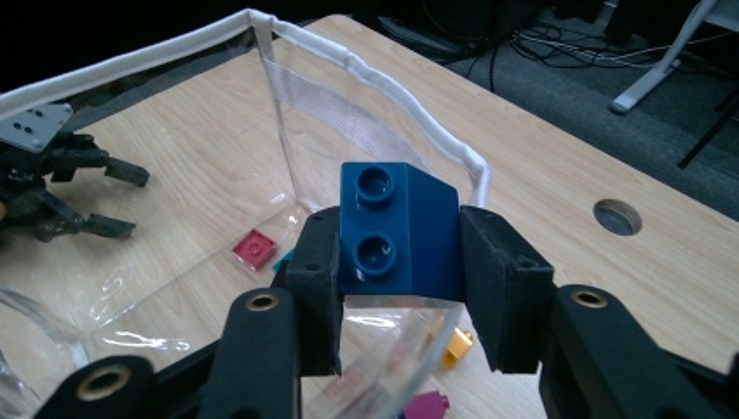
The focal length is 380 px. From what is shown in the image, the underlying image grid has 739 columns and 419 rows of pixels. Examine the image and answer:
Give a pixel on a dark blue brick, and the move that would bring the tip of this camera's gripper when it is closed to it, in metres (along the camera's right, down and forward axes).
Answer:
[400,231], offset (-0.001, -0.001, -0.022)

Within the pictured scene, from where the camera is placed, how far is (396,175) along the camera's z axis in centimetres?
9.4

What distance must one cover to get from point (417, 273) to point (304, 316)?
0.094 feet

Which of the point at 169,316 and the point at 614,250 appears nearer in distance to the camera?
the point at 169,316

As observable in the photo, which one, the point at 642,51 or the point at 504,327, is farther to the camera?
the point at 642,51

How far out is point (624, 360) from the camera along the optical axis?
53mm

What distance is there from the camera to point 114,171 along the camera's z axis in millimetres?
404

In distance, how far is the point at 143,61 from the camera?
21.5 cm

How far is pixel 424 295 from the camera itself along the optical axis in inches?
3.46

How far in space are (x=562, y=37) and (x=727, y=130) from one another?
800mm

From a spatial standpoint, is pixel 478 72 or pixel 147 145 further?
pixel 478 72

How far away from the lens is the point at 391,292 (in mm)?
86

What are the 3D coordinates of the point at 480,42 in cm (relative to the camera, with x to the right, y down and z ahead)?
(49.4, -74.0, 167.4)

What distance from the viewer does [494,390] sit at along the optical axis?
0.991ft

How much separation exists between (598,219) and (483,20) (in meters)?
1.438

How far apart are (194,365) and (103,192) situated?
0.451 meters

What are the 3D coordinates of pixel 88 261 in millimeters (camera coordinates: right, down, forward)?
(-276, 50, 369)

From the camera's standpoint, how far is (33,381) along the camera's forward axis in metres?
0.303
